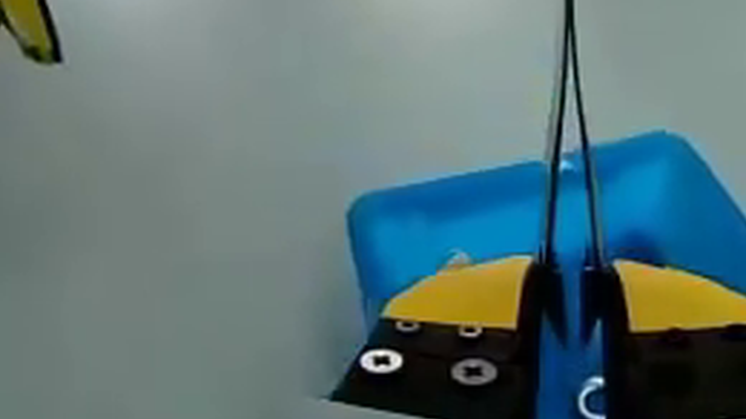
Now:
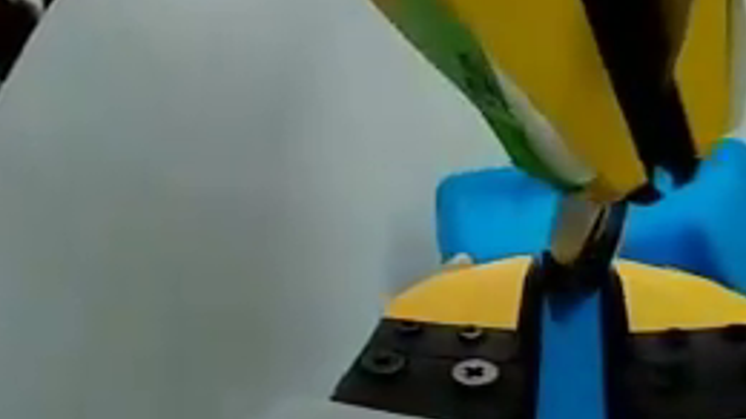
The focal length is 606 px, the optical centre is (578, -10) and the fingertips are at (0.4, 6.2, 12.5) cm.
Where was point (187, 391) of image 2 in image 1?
[143, 412]
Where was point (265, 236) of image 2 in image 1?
[205, 251]
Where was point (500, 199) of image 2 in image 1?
[418, 203]
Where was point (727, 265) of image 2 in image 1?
[674, 257]
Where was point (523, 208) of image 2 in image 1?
[444, 211]
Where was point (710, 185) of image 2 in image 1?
[642, 175]
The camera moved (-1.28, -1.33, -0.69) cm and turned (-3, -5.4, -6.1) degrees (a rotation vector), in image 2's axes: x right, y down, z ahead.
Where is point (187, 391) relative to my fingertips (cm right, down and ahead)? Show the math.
Same point in image 1: (143, 412)
Lens distortion: too large to triangulate
Depth by eye ≈ 14.5 cm
Right of the camera ≈ -13.8 cm
Down from the camera ≈ 14.2 cm
Offset = (right, down, depth) − fingertips = (-13.8, 14.2, 14.5) − (0.4, 6.2, 12.5) = (-14.2, 8.0, 2.0) cm
Between the fingers? no
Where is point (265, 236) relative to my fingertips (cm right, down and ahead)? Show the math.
Same point in image 1: (205, 251)
Lens distortion: too large to triangulate
Depth by eye ≈ 20.8 cm
Right of the camera ≈ -12.7 cm
Down from the camera ≈ 10.0 cm
Offset = (right, down, depth) − fingertips = (-12.7, 10.0, 20.8) − (0.4, 6.2, 12.5) = (-13.1, 3.8, 8.3) cm
Between the fingers? no
